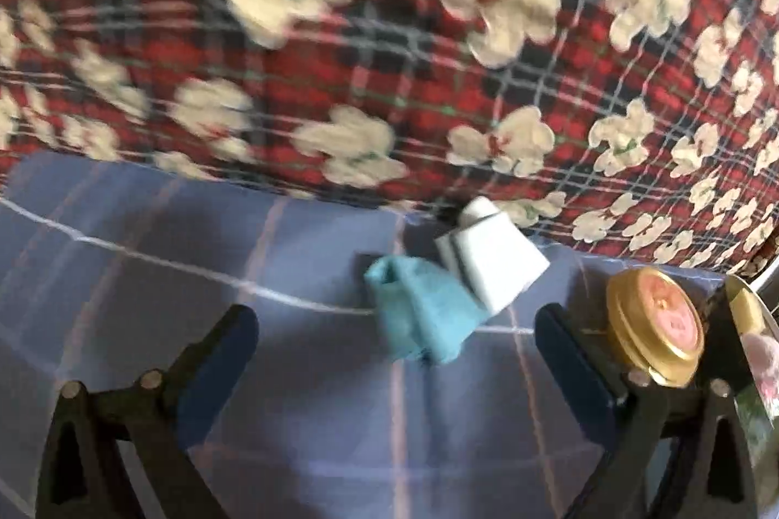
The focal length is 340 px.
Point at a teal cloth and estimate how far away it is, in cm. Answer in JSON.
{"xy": [427, 313], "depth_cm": 17.9}
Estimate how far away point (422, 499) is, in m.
0.115
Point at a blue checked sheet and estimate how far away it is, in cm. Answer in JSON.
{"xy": [114, 278], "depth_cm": 14.8}
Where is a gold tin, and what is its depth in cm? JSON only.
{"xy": [656, 330], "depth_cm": 17.3}
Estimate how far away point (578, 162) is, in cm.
22.8
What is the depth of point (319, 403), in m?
0.144
